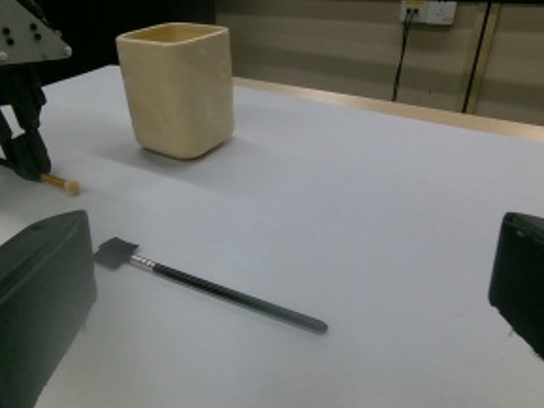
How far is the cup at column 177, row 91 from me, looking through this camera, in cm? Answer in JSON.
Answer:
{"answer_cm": 34.5}
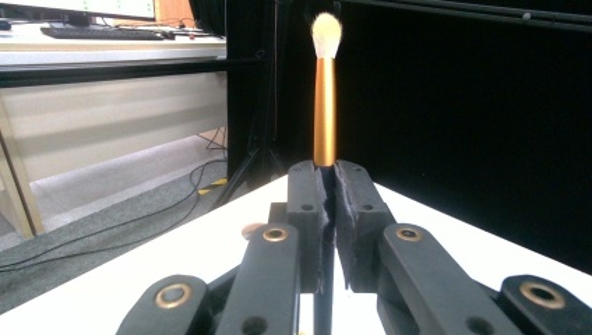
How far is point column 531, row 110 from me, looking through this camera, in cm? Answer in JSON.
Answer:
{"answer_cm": 88.8}
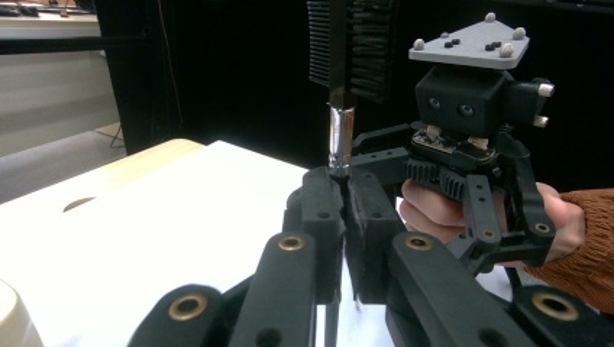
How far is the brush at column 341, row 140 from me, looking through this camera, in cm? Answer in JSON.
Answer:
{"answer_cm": 9.5}
